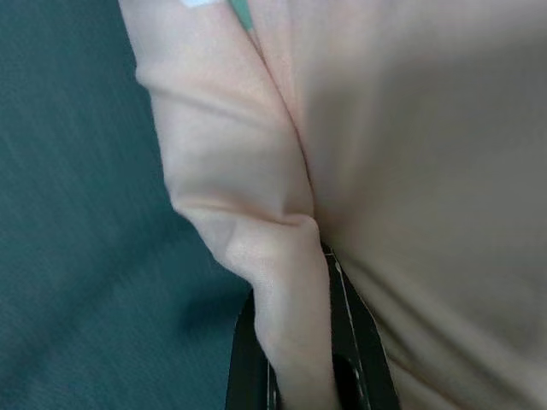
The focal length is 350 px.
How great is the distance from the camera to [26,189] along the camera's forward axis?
116 millimetres

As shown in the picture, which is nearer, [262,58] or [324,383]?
[324,383]

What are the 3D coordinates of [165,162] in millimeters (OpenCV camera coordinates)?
(-27, -9, 83)

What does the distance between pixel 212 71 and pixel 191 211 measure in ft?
0.107

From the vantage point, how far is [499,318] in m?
0.075

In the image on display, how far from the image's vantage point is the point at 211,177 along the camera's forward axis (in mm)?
79

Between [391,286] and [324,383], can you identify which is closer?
[324,383]

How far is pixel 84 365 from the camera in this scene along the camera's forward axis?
0.109 m

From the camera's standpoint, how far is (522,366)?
0.247 feet

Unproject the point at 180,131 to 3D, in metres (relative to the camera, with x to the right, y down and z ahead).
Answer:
(-0.023, -0.016, 0.081)

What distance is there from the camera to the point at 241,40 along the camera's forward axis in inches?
3.12

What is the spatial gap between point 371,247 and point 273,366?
3.8 centimetres

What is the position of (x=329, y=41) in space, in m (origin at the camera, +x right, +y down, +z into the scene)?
(0.012, -0.036, 0.078)

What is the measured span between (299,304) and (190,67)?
0.058 meters

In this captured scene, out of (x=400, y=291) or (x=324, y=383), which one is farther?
(x=400, y=291)

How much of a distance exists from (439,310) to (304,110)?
56 millimetres

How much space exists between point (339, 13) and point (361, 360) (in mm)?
71

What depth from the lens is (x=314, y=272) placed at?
0.220 feet

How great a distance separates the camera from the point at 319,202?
88mm

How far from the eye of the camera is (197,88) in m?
0.080
